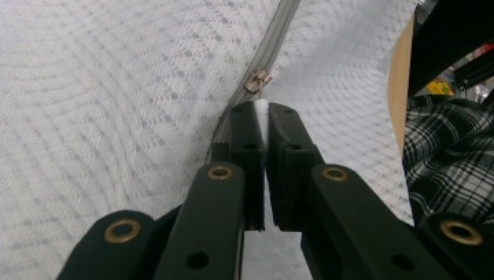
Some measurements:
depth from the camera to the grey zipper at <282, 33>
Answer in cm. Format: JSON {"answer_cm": 14.4}
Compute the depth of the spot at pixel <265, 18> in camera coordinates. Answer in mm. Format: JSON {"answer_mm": 135}
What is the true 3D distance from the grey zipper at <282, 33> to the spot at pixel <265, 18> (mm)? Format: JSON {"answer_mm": 14}
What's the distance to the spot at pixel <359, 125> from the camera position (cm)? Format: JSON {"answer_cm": 17.5}
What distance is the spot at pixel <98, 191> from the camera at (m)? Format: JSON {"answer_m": 0.133}
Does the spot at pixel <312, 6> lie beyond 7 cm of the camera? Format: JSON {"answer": true}
